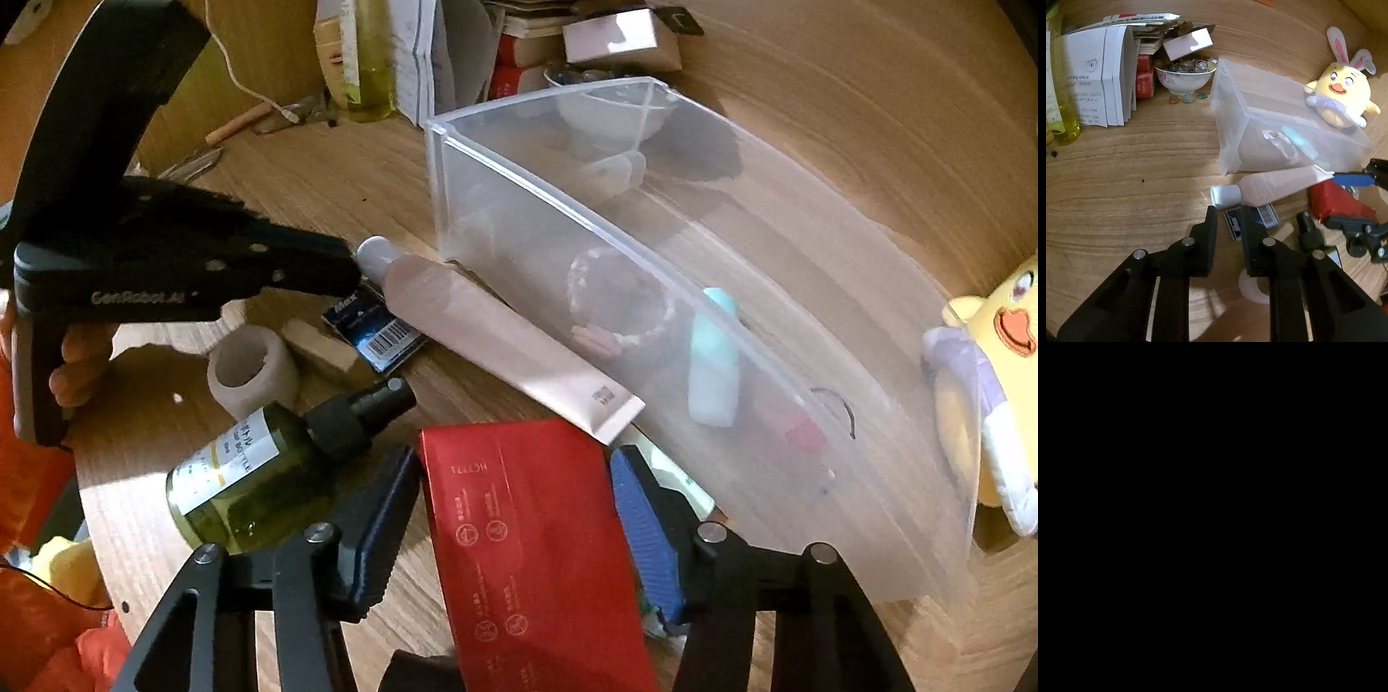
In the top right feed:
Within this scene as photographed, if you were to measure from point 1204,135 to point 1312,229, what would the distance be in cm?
16.3

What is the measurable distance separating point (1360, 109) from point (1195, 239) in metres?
0.428

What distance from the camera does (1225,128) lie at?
0.162m

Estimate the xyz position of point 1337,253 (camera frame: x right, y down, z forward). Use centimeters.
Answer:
(9.4, 6.7, 8.8)

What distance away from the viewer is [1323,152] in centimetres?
16.3

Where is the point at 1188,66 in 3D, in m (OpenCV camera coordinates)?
(-0.046, -0.155, 0.202)

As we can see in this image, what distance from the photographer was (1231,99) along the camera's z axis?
144mm

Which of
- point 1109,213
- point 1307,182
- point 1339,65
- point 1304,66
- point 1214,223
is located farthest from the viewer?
point 1304,66

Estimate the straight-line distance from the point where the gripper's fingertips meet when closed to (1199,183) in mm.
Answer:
45

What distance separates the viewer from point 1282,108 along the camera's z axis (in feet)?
0.938

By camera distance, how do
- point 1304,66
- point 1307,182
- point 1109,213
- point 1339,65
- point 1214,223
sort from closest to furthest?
point 1214,223 → point 1109,213 → point 1307,182 → point 1339,65 → point 1304,66

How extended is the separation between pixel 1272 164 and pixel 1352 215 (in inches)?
4.57

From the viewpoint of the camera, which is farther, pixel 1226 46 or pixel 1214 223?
pixel 1226 46

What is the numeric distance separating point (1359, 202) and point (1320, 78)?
351 millimetres

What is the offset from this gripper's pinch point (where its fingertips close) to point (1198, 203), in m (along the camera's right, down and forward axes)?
(-0.027, -0.004, 0.015)

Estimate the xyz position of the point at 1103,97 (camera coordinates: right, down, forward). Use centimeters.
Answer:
(-13.6, -8.6, 14.3)

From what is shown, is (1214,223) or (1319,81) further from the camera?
(1319,81)

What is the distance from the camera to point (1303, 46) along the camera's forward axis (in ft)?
0.863

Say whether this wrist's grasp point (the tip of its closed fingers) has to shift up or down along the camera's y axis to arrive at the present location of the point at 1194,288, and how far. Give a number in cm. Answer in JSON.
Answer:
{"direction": "down", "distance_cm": 5.6}

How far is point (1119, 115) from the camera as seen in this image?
0.169 m

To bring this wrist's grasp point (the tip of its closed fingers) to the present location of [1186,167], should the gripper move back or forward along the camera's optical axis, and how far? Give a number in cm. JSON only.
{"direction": "forward", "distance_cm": 3.8}

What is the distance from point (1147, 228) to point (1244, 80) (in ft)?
0.812

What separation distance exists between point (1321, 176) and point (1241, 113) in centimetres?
12.6

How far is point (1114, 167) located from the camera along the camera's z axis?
14.9 centimetres

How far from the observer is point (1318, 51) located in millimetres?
272

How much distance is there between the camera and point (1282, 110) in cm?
29.0

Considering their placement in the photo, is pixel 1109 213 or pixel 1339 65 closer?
pixel 1109 213
